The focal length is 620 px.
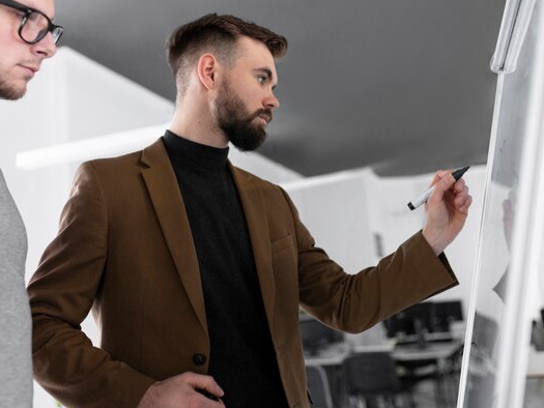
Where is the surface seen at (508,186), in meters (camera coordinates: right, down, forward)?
(0.34, -0.02, 0.90)

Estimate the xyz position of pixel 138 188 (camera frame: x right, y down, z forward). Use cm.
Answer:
(-27, -3, 122)

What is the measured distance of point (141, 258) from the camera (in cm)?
116

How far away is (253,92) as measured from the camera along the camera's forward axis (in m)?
1.37

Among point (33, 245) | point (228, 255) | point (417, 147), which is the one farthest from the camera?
point (417, 147)

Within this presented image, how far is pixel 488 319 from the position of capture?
0.96 meters

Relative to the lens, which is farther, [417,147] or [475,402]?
[417,147]

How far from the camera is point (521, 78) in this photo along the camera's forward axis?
888mm

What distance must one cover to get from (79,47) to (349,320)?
11.3 feet

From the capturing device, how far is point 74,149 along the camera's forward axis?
9.27ft

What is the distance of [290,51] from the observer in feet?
14.8

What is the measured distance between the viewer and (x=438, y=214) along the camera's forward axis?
4.24 ft

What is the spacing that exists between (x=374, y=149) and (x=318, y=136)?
1189 millimetres

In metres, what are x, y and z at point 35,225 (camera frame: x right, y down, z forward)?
(-1.50, 0.14, 3.90)

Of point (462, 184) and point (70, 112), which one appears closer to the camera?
point (462, 184)

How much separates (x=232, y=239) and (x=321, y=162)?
6.84 metres

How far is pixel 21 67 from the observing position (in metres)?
0.80

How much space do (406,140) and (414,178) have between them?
221cm

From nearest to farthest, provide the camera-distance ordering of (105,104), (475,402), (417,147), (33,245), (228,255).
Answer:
(475,402) → (228,255) → (33,245) → (105,104) → (417,147)

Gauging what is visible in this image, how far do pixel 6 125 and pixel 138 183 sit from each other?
114 inches

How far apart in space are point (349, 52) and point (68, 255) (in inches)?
154

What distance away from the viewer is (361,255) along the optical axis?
8213 mm

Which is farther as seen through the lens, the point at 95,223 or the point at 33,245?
the point at 33,245
